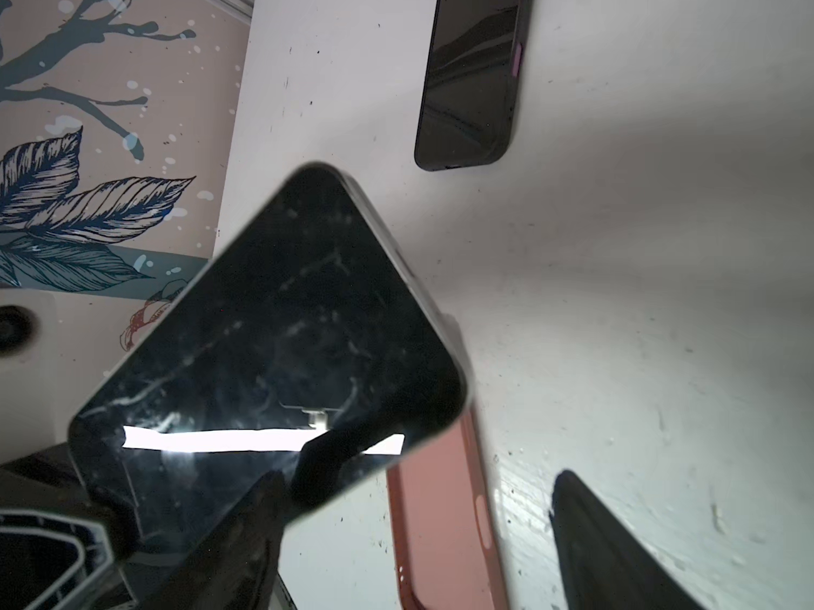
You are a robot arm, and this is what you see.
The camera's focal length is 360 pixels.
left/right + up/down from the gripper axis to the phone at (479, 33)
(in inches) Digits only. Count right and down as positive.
(1.6, -4.5)
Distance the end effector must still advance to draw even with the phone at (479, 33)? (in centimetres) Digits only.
19.9
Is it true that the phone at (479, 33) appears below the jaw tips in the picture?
no
